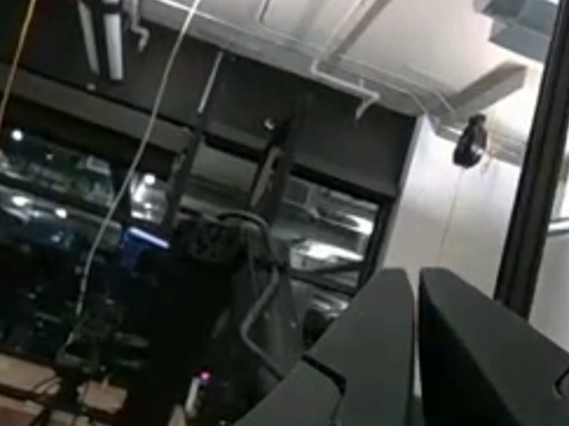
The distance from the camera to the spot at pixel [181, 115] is 4.97 m.
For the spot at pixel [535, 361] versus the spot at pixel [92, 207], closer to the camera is the spot at pixel [535, 361].
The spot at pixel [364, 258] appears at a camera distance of 4.97 m.
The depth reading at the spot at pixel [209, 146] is 4.99 m.
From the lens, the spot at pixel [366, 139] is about 5.12 m away.
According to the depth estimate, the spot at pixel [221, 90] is 5.08 m from the camera.
